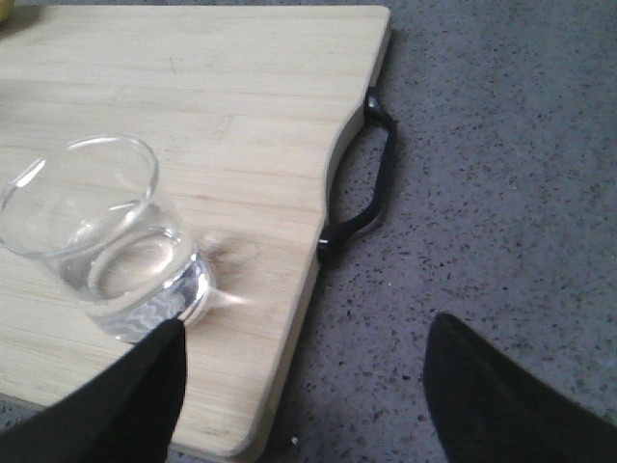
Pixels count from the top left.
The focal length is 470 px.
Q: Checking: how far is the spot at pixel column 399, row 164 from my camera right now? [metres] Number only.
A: 0.240
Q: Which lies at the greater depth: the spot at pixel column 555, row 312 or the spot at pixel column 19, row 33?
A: spot at pixel column 19, row 33
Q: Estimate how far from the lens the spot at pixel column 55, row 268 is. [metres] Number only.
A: 0.136
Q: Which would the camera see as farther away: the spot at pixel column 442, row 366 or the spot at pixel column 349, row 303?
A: spot at pixel column 349, row 303
